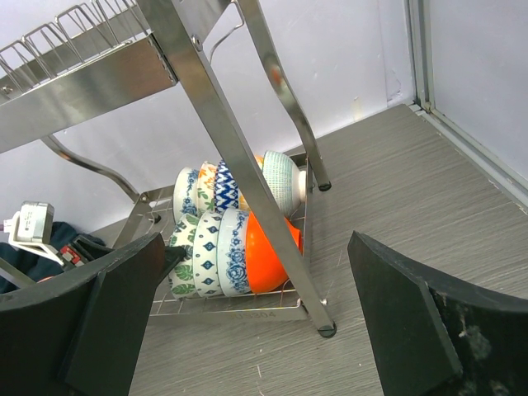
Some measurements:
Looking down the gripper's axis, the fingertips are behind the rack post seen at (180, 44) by 9.7 centimetres.
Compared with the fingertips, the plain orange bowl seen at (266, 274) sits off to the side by 1.0 centimetres right.
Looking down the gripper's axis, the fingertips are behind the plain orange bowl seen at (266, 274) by 9.3 centimetres.
